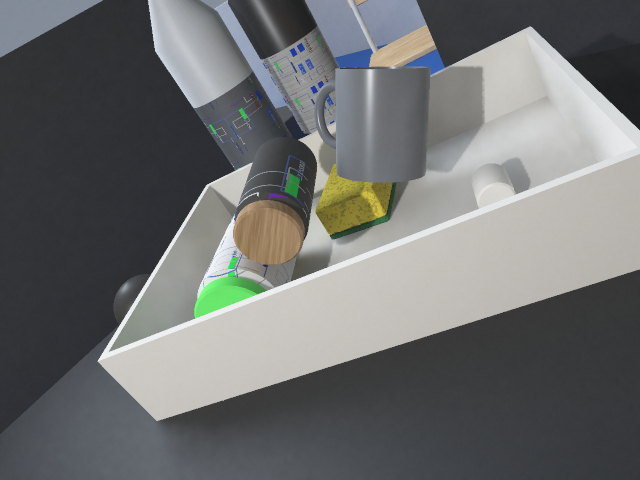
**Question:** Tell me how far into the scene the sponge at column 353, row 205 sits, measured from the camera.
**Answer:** The camera is 51.2 centimetres from the sponge at column 353, row 205.

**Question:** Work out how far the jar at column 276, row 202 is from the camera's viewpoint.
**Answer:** Approximately 41.7 centimetres.

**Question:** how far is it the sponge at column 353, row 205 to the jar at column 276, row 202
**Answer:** roughly 11.6 centimetres

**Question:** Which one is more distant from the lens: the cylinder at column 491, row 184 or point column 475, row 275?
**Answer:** The cylinder at column 491, row 184 is further away.

